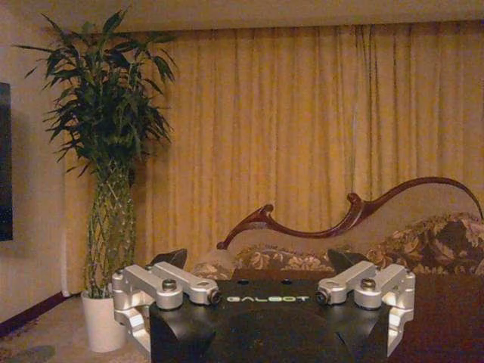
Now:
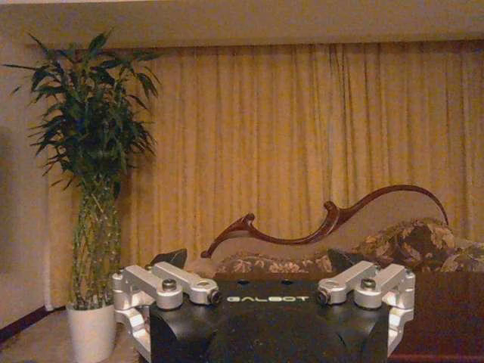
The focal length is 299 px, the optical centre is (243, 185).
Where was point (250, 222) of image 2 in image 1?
[269, 213]
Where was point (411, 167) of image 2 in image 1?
[441, 158]
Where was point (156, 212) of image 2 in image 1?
[172, 201]
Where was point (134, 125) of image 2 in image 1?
[149, 111]
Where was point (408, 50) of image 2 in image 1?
[442, 31]
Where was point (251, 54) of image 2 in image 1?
[271, 36]
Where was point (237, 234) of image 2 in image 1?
[255, 225]
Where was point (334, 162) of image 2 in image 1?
[358, 152]
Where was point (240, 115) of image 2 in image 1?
[259, 101]
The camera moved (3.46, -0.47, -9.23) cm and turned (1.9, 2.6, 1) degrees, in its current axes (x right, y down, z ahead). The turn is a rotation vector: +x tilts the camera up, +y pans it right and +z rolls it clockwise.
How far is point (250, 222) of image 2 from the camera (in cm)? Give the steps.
Same point in image 1: (269, 213)
Lens distortion: small
Without the rotation = (269, 213) rotated by (-1.9, -2.6, -1) degrees = (256, 223)
Disparity in x = 256 - 250 = 6 px, too small to triangulate
Depth ≈ 209.9 cm
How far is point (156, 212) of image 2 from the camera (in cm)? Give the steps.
Same point in image 1: (172, 201)
Lens distortion: small
Without the rotation = (172, 201) rotated by (-1.9, -2.6, -1) degrees = (158, 213)
Disparity in x = 158 - 156 = 2 px, too small to triangulate
Depth ≈ 263.7 cm
